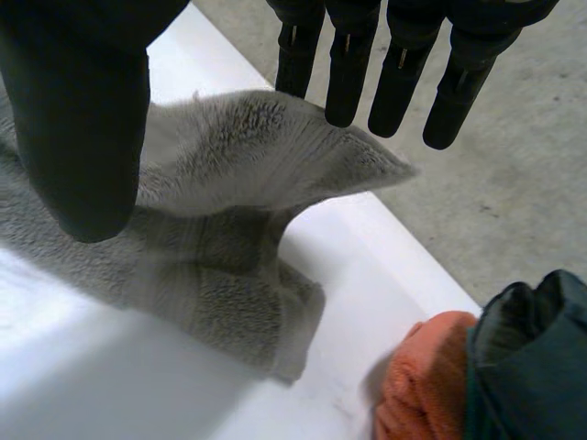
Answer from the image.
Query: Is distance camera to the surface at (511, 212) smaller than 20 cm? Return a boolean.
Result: false
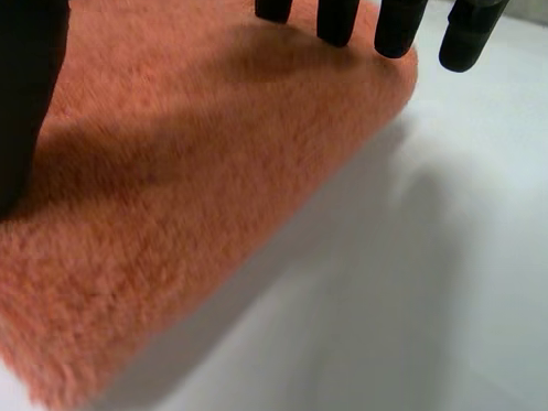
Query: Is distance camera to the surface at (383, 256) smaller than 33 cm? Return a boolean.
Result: true
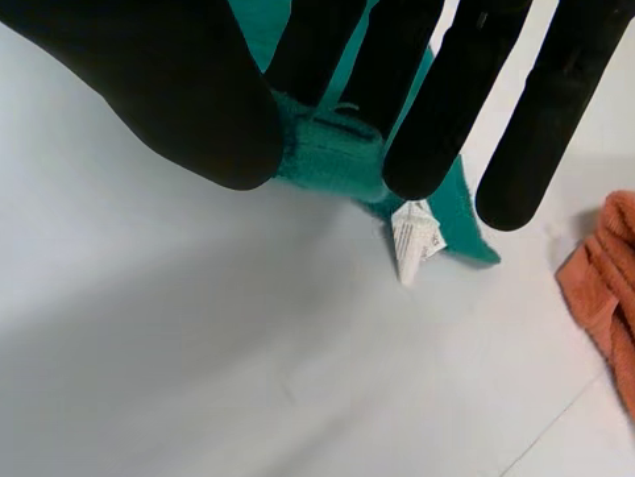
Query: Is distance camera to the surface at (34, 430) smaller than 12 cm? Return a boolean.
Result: false
